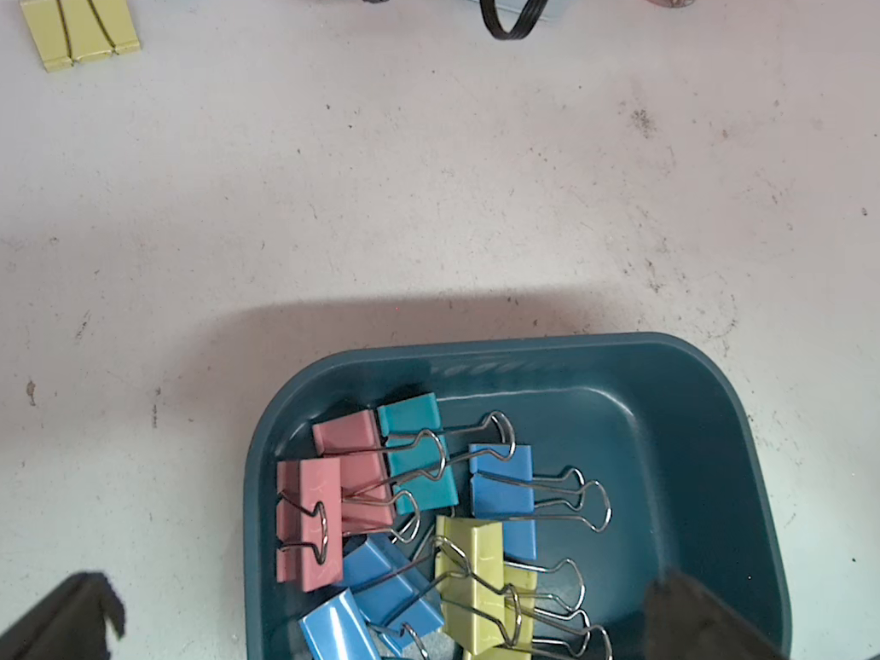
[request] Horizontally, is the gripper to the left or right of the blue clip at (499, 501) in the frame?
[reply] left
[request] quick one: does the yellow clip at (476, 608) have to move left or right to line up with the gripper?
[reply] left
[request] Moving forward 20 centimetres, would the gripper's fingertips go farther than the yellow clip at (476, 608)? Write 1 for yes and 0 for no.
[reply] 1
